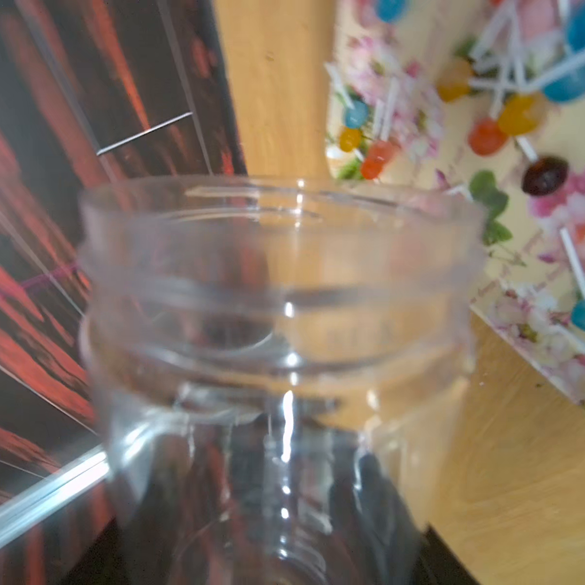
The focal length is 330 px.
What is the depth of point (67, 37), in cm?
27.6
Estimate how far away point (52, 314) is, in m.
0.41
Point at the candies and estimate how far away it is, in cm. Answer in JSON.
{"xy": [540, 116], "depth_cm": 12.0}
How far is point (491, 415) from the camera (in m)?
0.22
